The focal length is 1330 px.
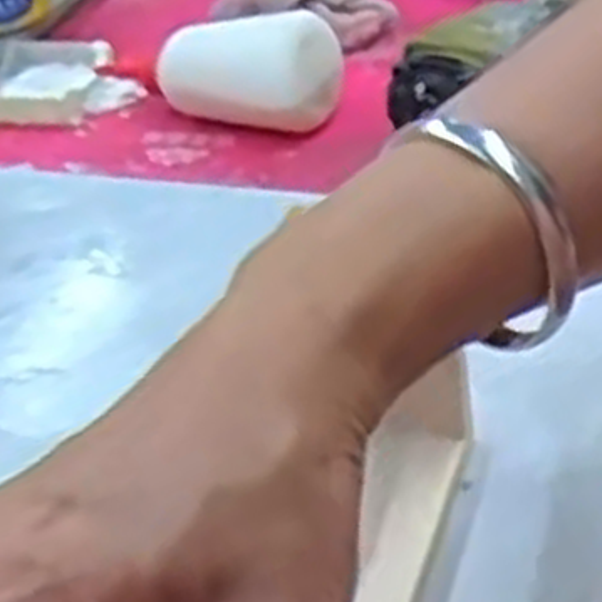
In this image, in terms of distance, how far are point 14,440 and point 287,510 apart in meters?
0.289

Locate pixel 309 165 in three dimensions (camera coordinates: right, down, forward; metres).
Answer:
(0.004, -0.072, 0.702)

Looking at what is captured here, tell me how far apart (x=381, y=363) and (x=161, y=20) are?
0.662 meters

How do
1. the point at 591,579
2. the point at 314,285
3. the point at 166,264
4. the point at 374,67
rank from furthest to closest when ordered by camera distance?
1. the point at 374,67
2. the point at 166,264
3. the point at 591,579
4. the point at 314,285

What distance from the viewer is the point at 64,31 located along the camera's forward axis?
0.876 meters

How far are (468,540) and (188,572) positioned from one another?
0.702 ft

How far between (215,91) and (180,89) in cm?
2.9

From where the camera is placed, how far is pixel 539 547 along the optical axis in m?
0.448

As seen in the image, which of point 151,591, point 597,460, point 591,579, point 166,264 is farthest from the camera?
point 166,264

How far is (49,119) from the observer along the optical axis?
79.4cm

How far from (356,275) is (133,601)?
8.4 centimetres

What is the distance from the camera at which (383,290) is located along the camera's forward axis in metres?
0.289

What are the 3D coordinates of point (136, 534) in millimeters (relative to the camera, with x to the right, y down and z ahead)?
(-32, 45, 258)

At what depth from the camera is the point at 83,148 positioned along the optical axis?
0.762 metres

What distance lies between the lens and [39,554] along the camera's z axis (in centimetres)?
25.2

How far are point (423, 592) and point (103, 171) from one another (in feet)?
1.194

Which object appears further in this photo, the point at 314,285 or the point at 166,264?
the point at 166,264

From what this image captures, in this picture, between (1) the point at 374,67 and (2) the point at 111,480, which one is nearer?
(2) the point at 111,480

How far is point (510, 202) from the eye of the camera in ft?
0.975

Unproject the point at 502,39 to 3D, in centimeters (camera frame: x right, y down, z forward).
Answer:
(10.0, -13.0, 66.1)

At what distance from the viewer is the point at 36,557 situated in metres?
0.252

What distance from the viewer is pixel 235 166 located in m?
0.725

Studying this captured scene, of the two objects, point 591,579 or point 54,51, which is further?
point 54,51
